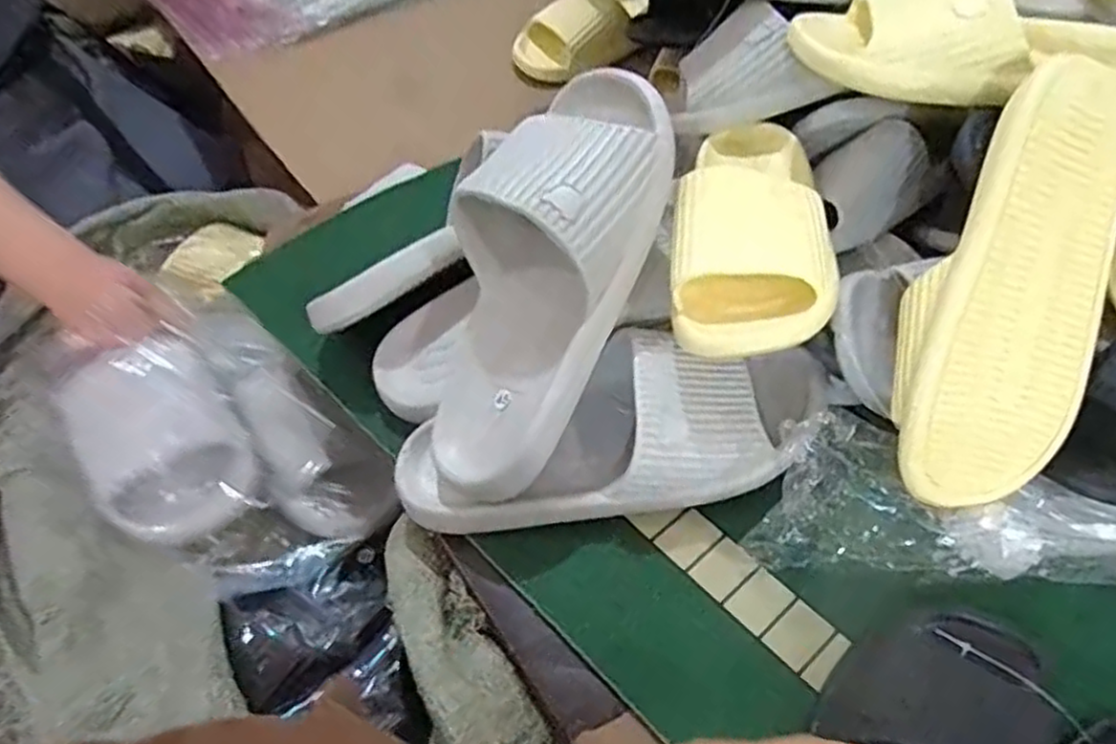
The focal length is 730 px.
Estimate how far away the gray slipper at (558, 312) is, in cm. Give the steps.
Edges: (640, 76), (450, 494)
Actual size parallel to the image plane ≈ 28.3 cm
Apparent size = √((640 - 450)² + (494 - 76)²) = 459 px
Depth = focal length · actual size / apparent size = 730 · 28.3 / 459 = 45.0 cm
